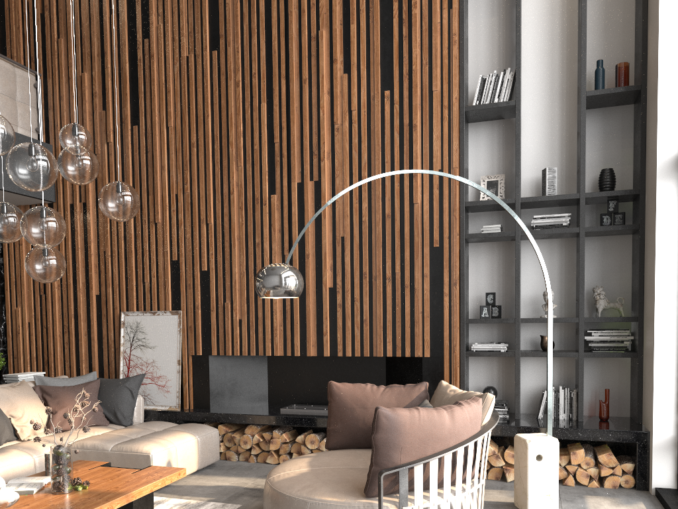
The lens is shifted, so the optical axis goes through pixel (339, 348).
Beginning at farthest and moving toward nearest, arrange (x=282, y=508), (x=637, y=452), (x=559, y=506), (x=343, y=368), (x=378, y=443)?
(x=343, y=368) > (x=637, y=452) > (x=559, y=506) > (x=282, y=508) > (x=378, y=443)

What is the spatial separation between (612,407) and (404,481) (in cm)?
292

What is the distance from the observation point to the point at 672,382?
4.26 m

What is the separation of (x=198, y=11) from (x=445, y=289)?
360 cm

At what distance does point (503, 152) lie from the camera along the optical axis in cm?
526

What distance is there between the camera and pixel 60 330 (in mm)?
6325

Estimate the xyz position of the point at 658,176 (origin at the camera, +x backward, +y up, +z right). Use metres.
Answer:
(-4.22, 1.25, 2.33)

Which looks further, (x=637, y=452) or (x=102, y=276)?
(x=102, y=276)

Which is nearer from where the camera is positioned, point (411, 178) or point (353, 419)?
point (353, 419)

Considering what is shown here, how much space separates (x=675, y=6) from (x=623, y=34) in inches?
32.0

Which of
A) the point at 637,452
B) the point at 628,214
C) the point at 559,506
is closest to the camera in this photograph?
the point at 559,506

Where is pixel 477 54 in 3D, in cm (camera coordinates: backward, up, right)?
(-529, 268, 127)

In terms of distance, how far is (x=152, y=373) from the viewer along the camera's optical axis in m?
5.89

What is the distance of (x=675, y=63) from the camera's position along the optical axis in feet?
13.6

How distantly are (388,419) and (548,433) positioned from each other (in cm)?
159

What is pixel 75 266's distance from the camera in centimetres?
623

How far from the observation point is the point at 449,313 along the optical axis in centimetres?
501

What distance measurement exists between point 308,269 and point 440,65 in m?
2.07

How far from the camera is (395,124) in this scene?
16.6 ft

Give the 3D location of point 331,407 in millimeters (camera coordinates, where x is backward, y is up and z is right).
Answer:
(-4248, -432, -56)

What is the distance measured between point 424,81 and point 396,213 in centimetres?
112

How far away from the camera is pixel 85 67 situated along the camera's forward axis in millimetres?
6032

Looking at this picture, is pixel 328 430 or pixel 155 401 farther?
pixel 155 401
